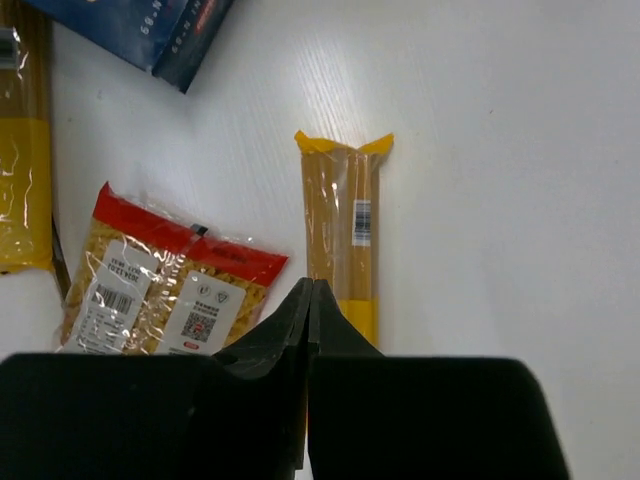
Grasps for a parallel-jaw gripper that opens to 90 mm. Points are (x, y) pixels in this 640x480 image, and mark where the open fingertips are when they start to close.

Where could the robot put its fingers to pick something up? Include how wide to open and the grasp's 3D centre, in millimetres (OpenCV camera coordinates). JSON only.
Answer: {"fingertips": [[293, 226], [387, 234]], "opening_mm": 85, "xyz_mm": [10, -6, 355]}

